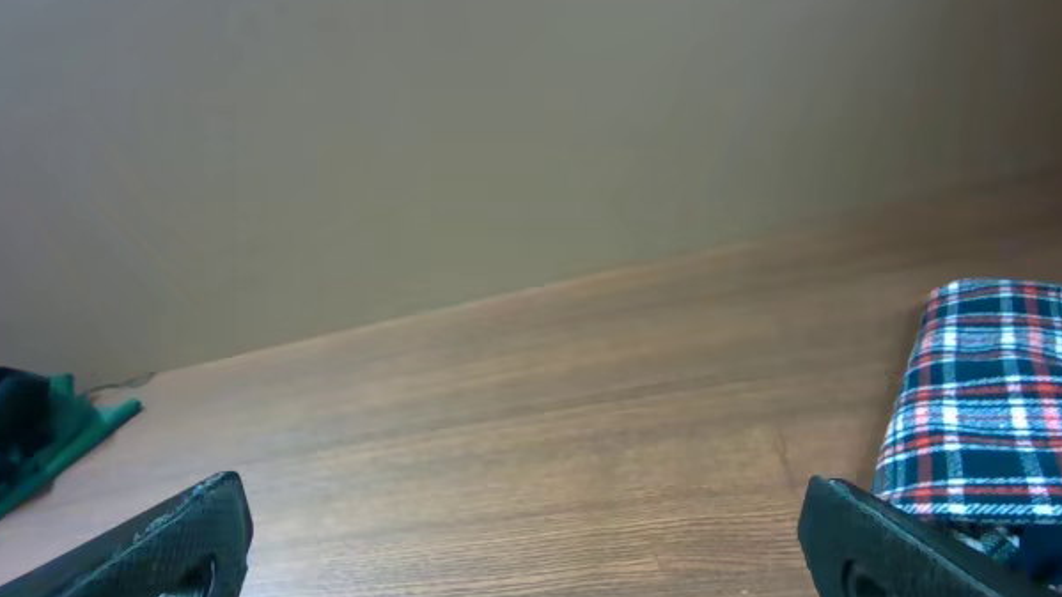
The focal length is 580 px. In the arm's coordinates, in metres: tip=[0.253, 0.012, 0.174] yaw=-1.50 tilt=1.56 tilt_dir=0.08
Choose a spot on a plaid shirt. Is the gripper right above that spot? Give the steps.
Plaid shirt: pixel (995, 456)
Spot straight below the gripper: below the image
Error right in the image ≈ 0.165 m
Error up in the image ≈ 0.129 m
Image right, in the arm's axes = (cos(yaw), sin(yaw)) = (cos(-1.50), sin(-1.50)) = (0.071, -0.997)
Image up, in the arm's axes = (-sin(yaw), cos(yaw)) = (0.997, 0.071)
Move = error right × image right + error up × image up = 0.165 × (0.071, -0.997) + 0.129 × (0.997, 0.071) = (0.140, -0.155) m
New position = tip + move = (0.253, 0.012) + (0.140, -0.155) = (0.393, -0.143) m
Length of the move = √(0.140² + (-0.155)²) = 0.209 m
Lined up (within 0.02 m)? 0.209 ≥ 0.02, so no
